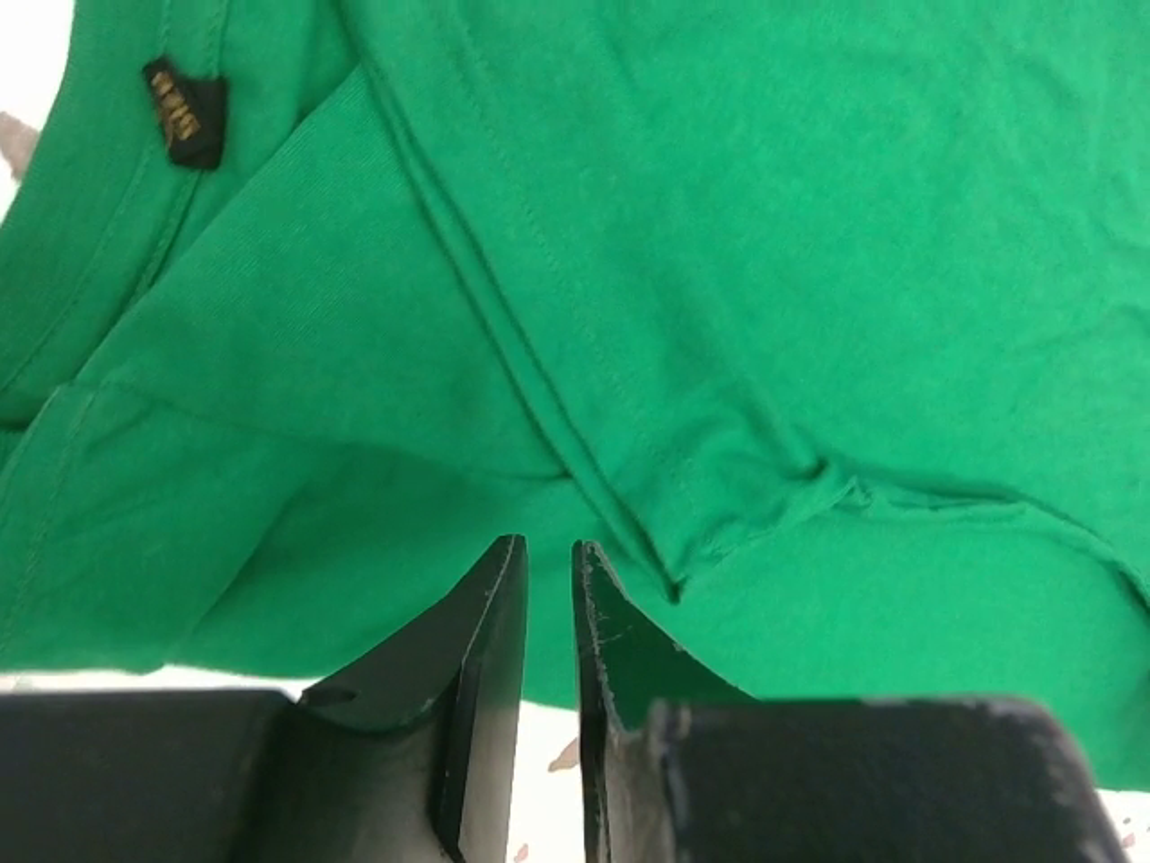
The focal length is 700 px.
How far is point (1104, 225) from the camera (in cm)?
26.1
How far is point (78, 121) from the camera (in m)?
0.129
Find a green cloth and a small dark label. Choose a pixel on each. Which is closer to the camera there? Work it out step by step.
Green cloth: pixel (757, 295), depth ≈ 20.4 cm
Small dark label: pixel (189, 103), depth ≈ 12.9 cm
Compare the depths: 12.9 < 20.4
Answer: small dark label
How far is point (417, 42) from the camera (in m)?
0.145
